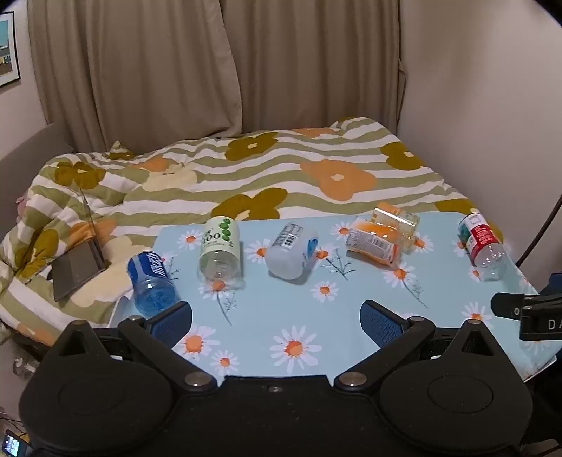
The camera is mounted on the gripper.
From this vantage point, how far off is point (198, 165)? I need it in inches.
42.7 inches
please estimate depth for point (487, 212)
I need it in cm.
78.7 centimeters
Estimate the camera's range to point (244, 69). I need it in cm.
115.6 centimeters
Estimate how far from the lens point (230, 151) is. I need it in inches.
46.5 inches
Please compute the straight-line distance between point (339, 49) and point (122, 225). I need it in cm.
142.6 centimeters
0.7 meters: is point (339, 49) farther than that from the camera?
yes
